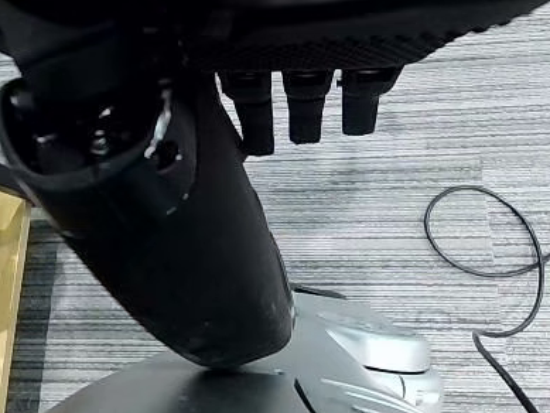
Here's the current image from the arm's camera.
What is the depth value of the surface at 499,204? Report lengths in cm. ~53.8 cm.
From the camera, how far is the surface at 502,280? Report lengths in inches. ~20.6 in.
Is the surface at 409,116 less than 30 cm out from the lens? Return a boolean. False
